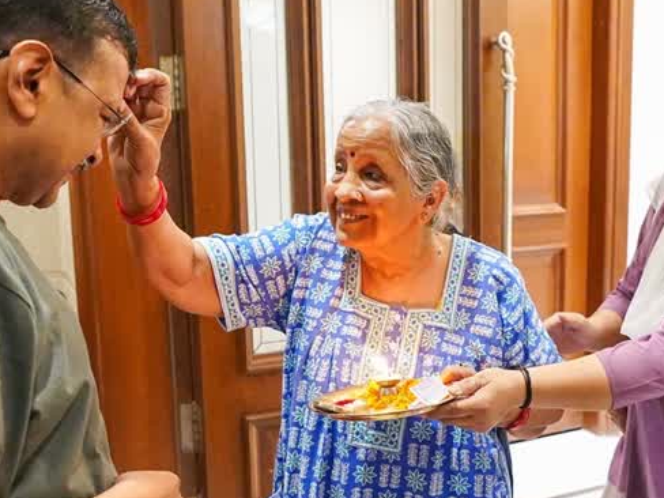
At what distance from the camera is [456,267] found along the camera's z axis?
49.5 inches

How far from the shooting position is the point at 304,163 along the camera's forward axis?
2.19 metres

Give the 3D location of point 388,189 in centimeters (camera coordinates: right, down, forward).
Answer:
(10, -10, 119)

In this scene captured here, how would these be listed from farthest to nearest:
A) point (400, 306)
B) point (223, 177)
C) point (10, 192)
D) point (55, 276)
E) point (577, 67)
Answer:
point (577, 67)
point (55, 276)
point (223, 177)
point (400, 306)
point (10, 192)

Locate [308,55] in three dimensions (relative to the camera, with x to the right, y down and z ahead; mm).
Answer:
(-59, -570, 2111)

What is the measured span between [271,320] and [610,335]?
2.50ft

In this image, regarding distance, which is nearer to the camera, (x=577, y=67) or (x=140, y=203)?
(x=140, y=203)

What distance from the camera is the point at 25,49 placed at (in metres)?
0.74

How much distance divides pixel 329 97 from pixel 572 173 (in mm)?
1308

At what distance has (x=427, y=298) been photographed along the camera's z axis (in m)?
1.25

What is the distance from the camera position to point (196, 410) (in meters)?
2.25

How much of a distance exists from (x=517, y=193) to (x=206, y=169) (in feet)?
4.60

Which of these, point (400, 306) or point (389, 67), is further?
point (389, 67)

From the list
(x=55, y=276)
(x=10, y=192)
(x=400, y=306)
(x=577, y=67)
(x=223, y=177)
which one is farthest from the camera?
(x=577, y=67)

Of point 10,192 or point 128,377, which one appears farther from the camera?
point 128,377

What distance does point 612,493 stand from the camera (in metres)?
1.59

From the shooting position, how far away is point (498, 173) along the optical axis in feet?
7.59

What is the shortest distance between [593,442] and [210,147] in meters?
2.18

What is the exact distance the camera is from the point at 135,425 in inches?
86.2

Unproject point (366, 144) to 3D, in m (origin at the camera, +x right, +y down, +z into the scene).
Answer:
(0.06, -0.18, 1.20)

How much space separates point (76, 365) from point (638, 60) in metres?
2.78

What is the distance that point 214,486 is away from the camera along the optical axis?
2253 millimetres

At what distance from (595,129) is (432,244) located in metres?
2.01
